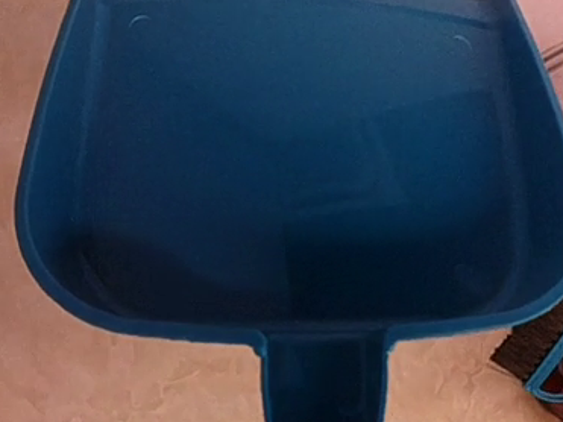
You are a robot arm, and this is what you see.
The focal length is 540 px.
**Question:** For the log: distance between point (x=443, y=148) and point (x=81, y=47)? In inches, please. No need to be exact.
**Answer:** About 4 inches

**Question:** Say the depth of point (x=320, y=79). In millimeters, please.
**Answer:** About 131 millimeters

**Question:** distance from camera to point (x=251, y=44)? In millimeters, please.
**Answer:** About 133 millimeters

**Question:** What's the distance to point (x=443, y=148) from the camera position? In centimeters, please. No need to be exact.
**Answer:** About 13 centimeters

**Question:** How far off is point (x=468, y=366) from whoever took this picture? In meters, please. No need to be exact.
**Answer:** About 0.46 meters

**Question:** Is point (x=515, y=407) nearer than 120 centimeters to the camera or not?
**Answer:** Yep

